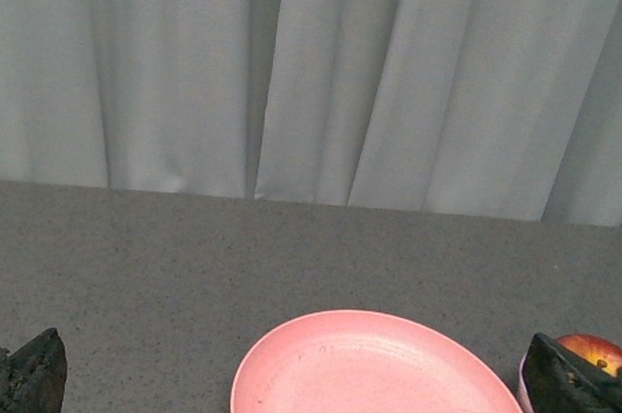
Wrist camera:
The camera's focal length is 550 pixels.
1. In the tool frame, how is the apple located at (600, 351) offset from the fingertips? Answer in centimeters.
27.0 cm right, 21.3 cm down, 24.6 cm forward.
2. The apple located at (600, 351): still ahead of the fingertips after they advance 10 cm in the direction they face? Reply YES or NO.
YES.
